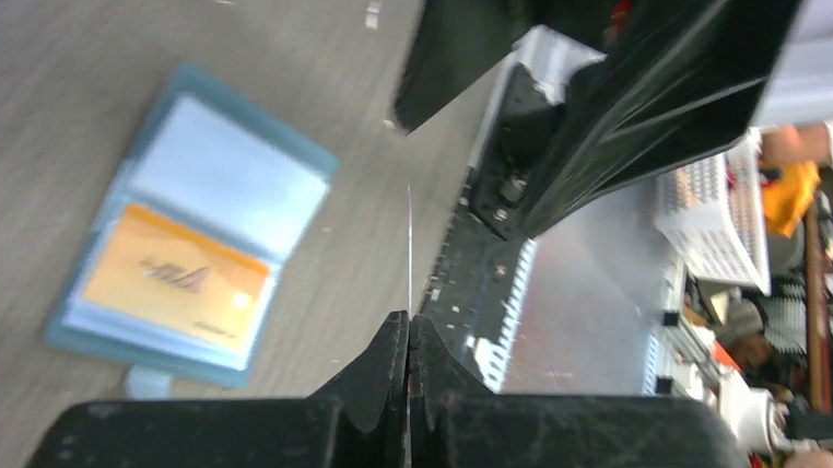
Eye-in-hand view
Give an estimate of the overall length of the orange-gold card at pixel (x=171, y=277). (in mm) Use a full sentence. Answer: The longest measurement of the orange-gold card at pixel (x=171, y=277) is around 84 mm.
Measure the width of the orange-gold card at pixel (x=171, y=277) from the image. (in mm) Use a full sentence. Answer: To fit around the orange-gold card at pixel (x=171, y=277), the fingers should spread 54 mm.
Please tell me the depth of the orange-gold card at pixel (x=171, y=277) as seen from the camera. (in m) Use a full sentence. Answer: The orange-gold card at pixel (x=171, y=277) is at a depth of 0.252 m.
